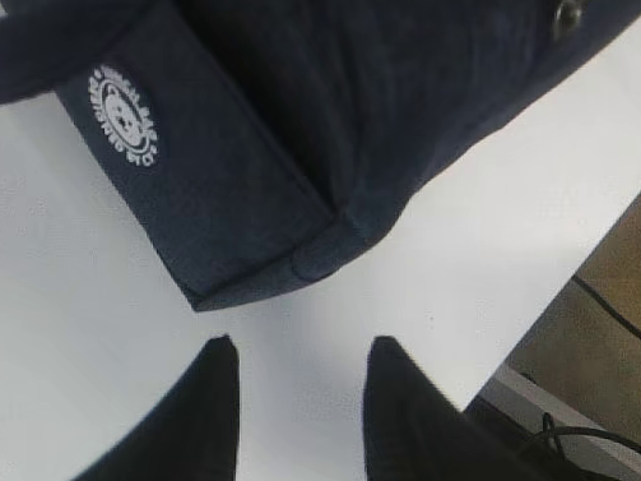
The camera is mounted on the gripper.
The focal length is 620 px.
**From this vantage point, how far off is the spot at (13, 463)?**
About 26.6 cm.

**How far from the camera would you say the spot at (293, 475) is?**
About 30.6 cm from the camera.

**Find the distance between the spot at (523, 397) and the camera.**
It's about 86.8 cm away.

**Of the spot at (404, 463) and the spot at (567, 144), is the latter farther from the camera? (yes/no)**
Yes

